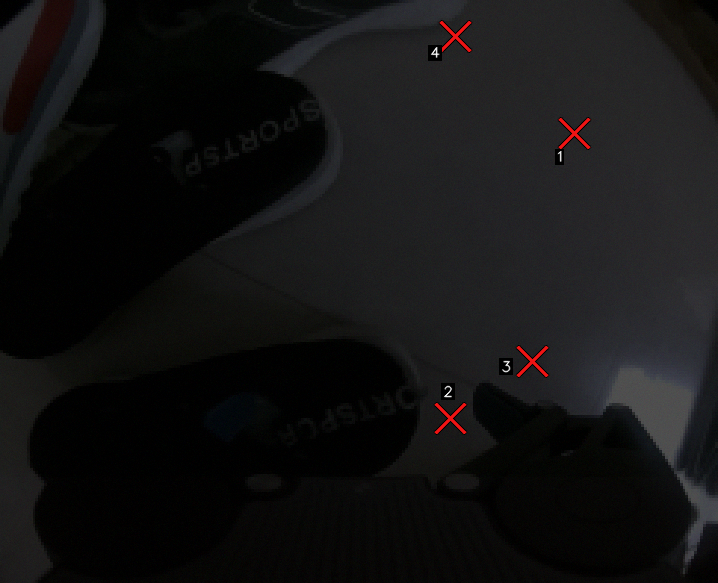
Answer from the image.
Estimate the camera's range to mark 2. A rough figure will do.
approx. 9 inches
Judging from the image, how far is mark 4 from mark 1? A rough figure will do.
approx. 5 inches
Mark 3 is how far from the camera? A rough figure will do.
approx. 9 inches
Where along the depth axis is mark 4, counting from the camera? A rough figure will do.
approx. 8 inches
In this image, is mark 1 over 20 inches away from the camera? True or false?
false
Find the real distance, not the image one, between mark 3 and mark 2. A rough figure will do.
approx. 3 inches
